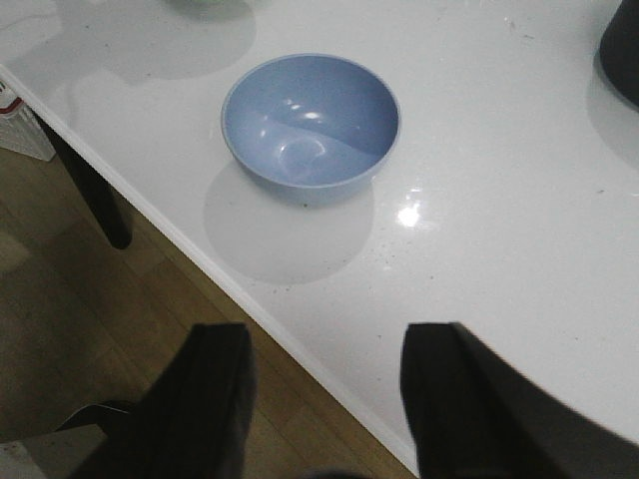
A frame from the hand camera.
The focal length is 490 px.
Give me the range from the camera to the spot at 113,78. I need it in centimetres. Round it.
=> The range from the camera to the spot at 113,78 is 46 centimetres.
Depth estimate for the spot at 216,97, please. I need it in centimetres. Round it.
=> Seen from the camera, the spot at 216,97 lies at a depth of 45 centimetres.
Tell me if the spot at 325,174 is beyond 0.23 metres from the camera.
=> yep
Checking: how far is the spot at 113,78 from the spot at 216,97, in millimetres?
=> Between the spot at 113,78 and the spot at 216,97, the distance is 100 millimetres.
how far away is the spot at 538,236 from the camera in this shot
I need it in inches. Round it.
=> The range from the camera to the spot at 538,236 is 15 inches.
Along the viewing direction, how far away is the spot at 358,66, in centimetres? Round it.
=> Along the camera's viewing axis, the spot at 358,66 is 39 centimetres out.
